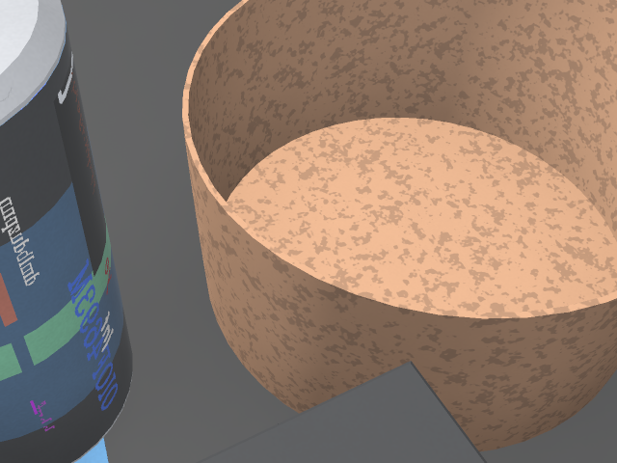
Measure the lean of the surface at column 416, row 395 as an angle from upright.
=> 90 degrees.
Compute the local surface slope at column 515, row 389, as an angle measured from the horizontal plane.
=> 87 degrees.
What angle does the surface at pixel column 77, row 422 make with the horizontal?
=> 90 degrees.
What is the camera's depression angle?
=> 50 degrees.
